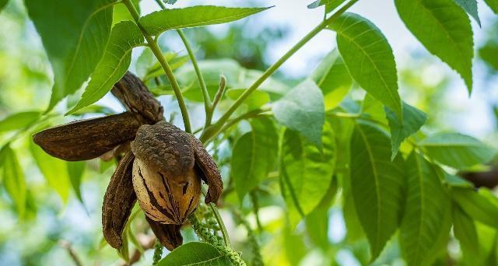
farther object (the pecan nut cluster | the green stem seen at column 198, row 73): green stem
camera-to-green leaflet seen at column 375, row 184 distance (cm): 41.1
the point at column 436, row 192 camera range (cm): 42.0
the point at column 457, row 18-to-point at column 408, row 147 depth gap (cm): 7.6
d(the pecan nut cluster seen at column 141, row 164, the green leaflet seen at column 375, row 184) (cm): 13.8
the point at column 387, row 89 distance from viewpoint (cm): 36.3
